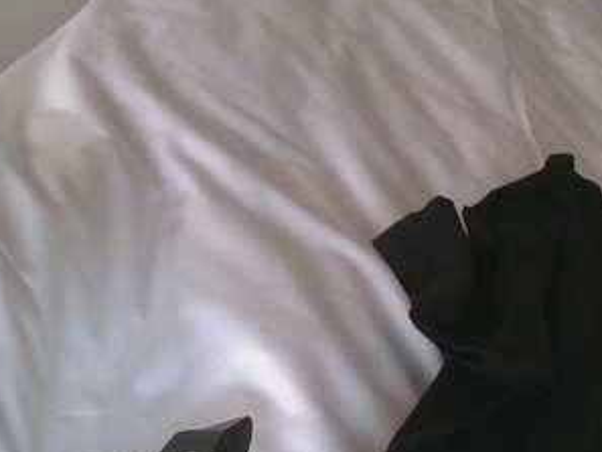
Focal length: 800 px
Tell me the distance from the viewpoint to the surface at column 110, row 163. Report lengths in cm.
The surface at column 110, row 163 sits about 49.2 cm away.
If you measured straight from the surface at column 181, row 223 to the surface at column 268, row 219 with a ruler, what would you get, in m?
My estimate is 0.052 m.
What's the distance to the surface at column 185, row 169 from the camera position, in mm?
514 mm, roughly.
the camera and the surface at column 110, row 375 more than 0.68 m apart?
Nope
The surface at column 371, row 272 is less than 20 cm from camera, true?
Nope
